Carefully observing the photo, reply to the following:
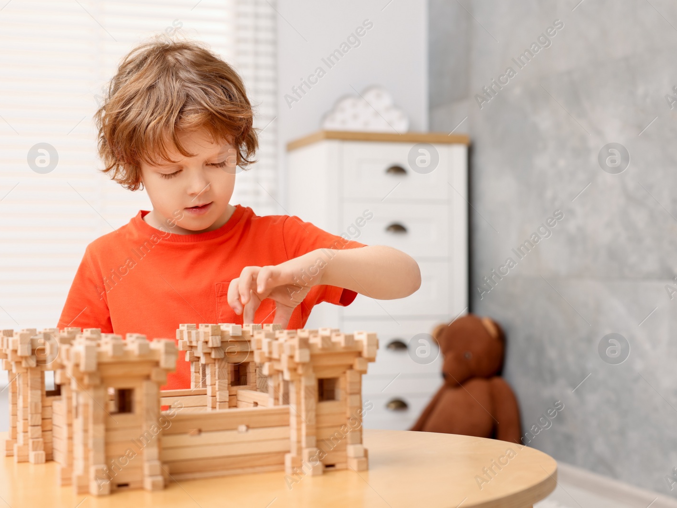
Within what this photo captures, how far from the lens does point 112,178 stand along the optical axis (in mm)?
1407

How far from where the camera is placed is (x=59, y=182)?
300 centimetres

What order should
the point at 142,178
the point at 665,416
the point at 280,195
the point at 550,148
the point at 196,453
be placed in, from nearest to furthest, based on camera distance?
1. the point at 196,453
2. the point at 142,178
3. the point at 665,416
4. the point at 550,148
5. the point at 280,195

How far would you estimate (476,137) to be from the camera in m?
3.15

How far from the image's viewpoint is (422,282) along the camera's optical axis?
3.07 metres

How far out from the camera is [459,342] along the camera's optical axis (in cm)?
289

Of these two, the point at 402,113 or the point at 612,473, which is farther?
the point at 402,113

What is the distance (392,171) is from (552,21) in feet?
2.67

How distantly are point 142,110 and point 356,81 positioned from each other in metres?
2.30

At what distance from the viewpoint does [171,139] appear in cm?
115

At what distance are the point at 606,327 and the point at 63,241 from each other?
208 centimetres

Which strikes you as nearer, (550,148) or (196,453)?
(196,453)

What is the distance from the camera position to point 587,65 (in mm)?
2562

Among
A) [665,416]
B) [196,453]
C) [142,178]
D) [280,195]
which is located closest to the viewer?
[196,453]

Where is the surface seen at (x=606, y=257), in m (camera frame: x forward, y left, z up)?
(2.46, -0.88, -0.01)

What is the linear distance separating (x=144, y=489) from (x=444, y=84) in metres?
2.96

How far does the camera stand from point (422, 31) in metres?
3.55

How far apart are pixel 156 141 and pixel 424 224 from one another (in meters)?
2.00

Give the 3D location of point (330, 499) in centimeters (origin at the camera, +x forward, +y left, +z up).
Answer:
(67, 1, -22)

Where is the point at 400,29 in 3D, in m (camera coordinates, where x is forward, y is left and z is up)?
(3.52, -0.29, 1.06)

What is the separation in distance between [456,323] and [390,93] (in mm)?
1178

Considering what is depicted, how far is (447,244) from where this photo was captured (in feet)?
10.1
